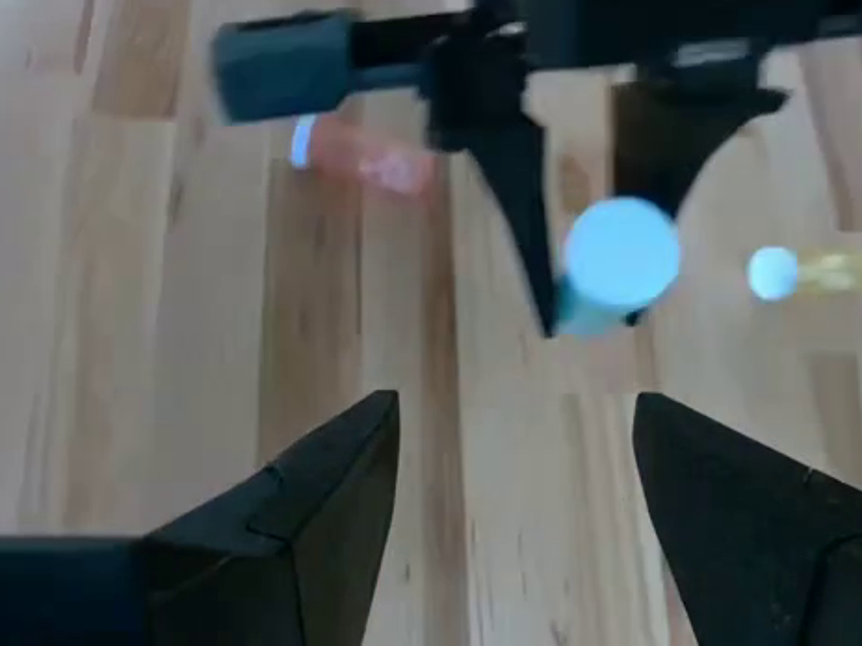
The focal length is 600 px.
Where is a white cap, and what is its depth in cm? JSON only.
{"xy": [773, 268], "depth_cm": 29.7}
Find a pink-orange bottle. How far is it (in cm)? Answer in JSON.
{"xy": [340, 151], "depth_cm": 28.9}
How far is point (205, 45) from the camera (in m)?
0.296
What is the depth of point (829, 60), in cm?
36.8
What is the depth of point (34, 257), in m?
0.254
